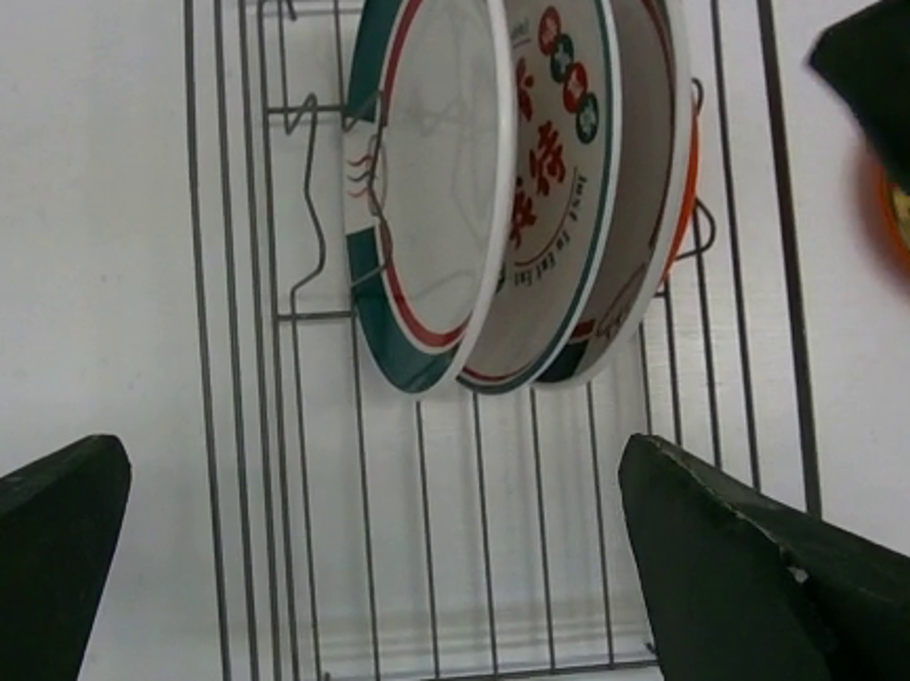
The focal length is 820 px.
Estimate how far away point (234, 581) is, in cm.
43.0
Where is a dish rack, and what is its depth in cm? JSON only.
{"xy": [433, 646], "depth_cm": 43.3}
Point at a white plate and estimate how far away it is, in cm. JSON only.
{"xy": [429, 104], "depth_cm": 35.6}
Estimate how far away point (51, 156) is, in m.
0.437
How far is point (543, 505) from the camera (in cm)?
44.1
